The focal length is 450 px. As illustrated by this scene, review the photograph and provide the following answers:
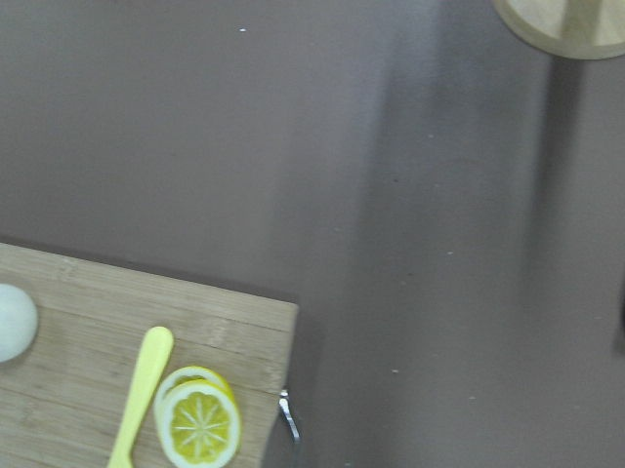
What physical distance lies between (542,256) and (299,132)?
8.04 inches

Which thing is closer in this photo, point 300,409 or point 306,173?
point 300,409

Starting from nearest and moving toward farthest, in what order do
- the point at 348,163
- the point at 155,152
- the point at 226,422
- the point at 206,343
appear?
the point at 226,422 < the point at 206,343 < the point at 348,163 < the point at 155,152

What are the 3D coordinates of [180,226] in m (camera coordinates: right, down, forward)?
(-0.105, -0.005, 0.364)

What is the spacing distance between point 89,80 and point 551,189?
389 mm

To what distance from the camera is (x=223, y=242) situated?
1.172ft

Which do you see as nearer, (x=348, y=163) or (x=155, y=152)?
(x=348, y=163)

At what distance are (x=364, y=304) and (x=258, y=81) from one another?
0.661 ft

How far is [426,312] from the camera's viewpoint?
0.33m

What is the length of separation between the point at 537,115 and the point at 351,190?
0.491ft

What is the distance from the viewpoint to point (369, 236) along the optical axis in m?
0.34

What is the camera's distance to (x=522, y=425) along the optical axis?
0.31m

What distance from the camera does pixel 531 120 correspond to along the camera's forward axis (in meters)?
0.34

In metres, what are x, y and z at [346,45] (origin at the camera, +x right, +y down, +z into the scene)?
(0.029, -0.154, 0.369)

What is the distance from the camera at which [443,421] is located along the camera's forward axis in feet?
1.03

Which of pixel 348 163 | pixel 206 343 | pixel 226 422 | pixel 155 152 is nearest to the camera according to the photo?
pixel 226 422

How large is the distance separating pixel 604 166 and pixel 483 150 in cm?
8.4

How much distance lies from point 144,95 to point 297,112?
135mm

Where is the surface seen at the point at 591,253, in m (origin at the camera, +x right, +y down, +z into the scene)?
(0.197, 0.014, 0.317)

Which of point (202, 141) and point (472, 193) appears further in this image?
point (202, 141)

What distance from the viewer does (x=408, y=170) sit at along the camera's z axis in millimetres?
346

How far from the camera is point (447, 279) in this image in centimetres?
32.9

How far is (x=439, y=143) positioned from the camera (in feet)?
1.13
